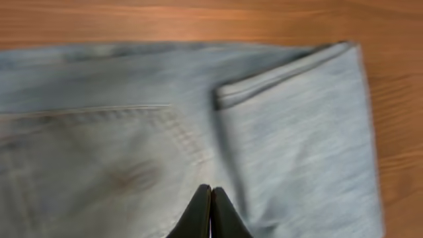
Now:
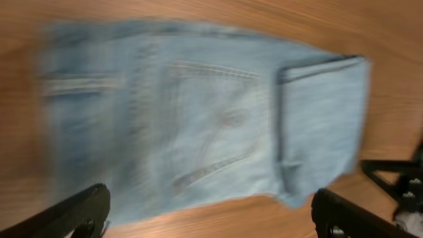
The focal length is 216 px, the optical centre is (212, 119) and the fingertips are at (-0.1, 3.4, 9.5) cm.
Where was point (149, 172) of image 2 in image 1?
out of view
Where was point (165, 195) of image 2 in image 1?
out of view
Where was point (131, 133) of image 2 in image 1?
out of view
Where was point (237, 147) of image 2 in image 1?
[159, 216]
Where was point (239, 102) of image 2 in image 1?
[145, 151]
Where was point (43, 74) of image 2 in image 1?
out of view
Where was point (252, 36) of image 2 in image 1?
[144, 49]
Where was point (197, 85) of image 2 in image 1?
[57, 141]
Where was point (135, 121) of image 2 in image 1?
out of view
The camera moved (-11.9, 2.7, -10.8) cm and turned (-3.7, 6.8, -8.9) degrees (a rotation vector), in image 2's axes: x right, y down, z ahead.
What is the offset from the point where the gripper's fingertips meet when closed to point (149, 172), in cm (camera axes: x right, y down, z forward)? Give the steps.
Same point in image 1: out of view, so can't triangulate
Depth by eye: about 25.0 cm
Right of the camera = (x - centre x) * depth / focal length = (149 - 212) * 25.0 / 216 = -7.3 cm
Down from the camera = (y - centre y) * depth / focal length = (172 - 119) * 25.0 / 216 = 6.1 cm
Offset = (right, down, depth) - fingertips = (-7.3, 6.1, 25.0) - (-0.1, 3.4, 9.5) = (-7.2, 2.7, 15.5) cm
Between the fingers? no
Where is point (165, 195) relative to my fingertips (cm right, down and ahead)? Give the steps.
Same point in image 1: out of view, so can't triangulate
Depth by eye: about 26.4 cm
Right of the camera = (x - centre x) * depth / focal length = (165 - 212) * 26.4 / 216 = -5.7 cm
Down from the camera = (y - centre y) * depth / focal length = (195 - 119) * 26.4 / 216 = 9.3 cm
Offset = (right, down, depth) - fingertips = (-5.7, 9.3, 26.4) - (-0.1, 3.4, 9.5) = (-5.6, 5.9, 16.9) cm
Between the fingers? no
